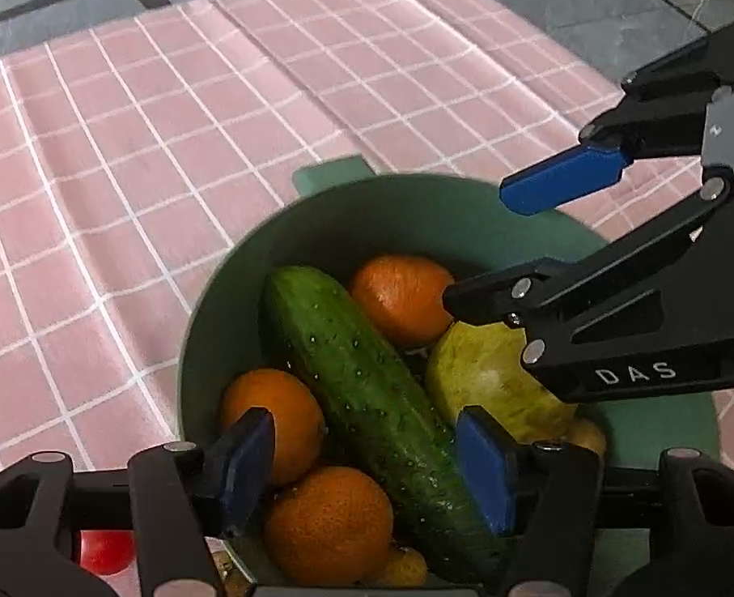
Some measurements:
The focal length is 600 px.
- camera distance difference the green colander bowl near (444, 214) vs the red fruit near (103, 547): 6.2 cm.
- the small yellow fruit near (403, 565) observed depth: 21.0 cm.
- the surface at (523, 102) distance to camera: 43.5 cm.
- less depth (the yellow-green fruit near (482, 377) vs the surface at (178, 49)): The yellow-green fruit near (482, 377).
